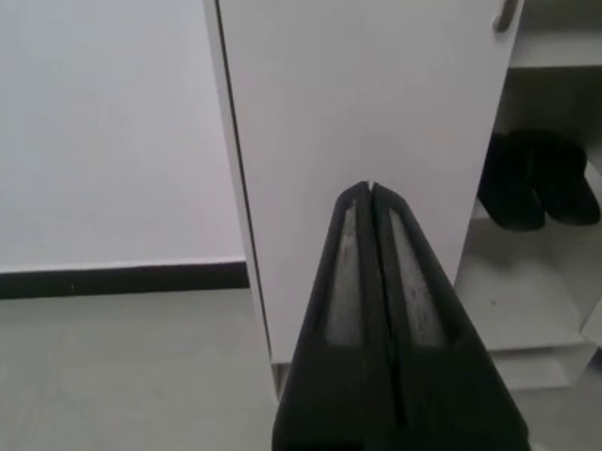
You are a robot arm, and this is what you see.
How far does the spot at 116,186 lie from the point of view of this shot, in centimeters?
81.0 cm
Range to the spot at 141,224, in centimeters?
86.2 cm
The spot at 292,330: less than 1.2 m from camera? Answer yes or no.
yes
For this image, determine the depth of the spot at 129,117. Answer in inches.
28.6 in
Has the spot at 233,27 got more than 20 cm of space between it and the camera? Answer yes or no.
yes
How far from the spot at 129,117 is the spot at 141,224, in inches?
8.3 in
